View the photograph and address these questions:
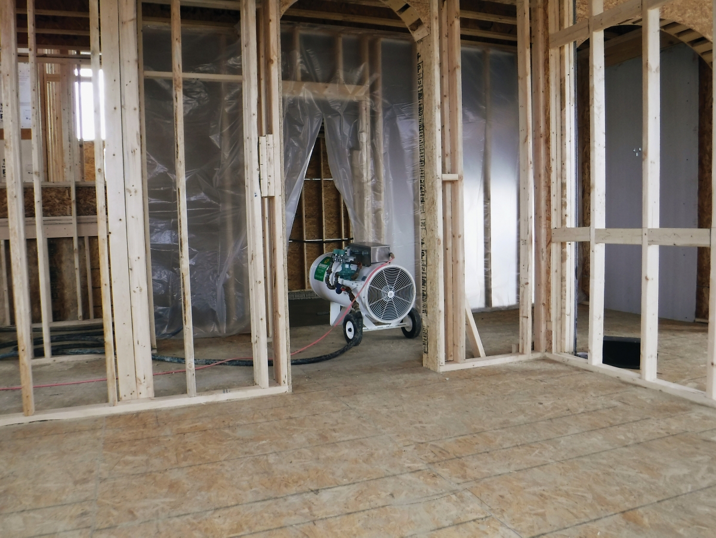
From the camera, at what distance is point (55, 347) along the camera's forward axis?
4.82 m

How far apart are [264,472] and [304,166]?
3654 millimetres

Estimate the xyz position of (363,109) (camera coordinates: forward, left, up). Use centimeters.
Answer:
(593, -5, 172)

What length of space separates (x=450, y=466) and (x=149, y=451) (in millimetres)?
1435

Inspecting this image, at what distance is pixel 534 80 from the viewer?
14.1 feet

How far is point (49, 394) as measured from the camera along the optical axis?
3633mm

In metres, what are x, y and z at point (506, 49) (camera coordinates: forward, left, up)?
(6.69, -1.81, 2.67)

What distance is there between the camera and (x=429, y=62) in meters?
3.92

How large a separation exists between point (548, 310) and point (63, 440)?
136 inches

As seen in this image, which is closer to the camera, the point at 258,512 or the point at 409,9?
the point at 258,512

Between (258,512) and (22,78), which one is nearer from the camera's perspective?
(258,512)

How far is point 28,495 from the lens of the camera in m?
2.22

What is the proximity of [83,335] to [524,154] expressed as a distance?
4.23 m

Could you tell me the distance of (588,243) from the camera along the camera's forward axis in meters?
7.18

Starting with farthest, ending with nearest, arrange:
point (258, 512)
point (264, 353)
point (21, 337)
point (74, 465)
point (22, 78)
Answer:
1. point (22, 78)
2. point (264, 353)
3. point (21, 337)
4. point (74, 465)
5. point (258, 512)

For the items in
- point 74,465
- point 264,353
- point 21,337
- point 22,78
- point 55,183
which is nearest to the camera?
point 74,465

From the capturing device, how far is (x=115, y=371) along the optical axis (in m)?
3.24

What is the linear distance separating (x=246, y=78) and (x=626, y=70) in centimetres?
503

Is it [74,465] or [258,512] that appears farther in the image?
[74,465]

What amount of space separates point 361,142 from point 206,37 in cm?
185

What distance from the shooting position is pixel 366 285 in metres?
4.81

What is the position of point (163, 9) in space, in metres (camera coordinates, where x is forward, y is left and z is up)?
(5.20, 1.84, 2.46)

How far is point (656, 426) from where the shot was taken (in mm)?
2832
